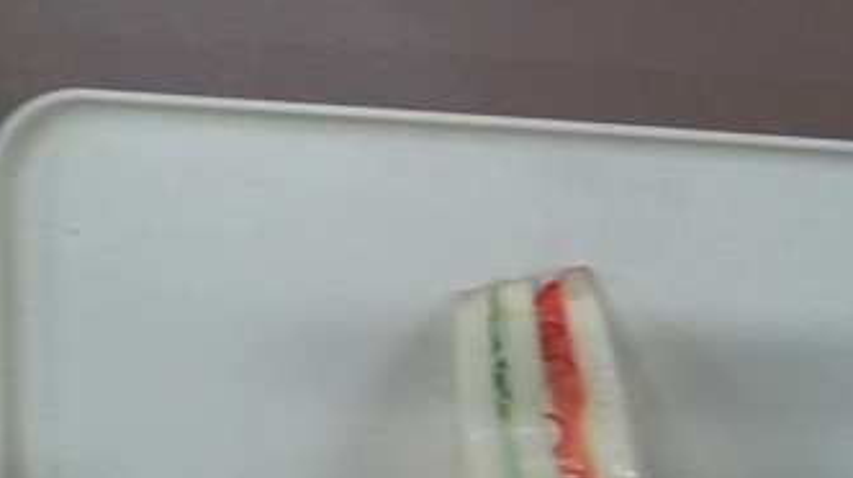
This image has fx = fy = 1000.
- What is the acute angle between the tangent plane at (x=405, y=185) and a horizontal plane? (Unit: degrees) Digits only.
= 0
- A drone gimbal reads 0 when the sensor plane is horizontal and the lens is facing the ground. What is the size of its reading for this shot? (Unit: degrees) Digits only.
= 6
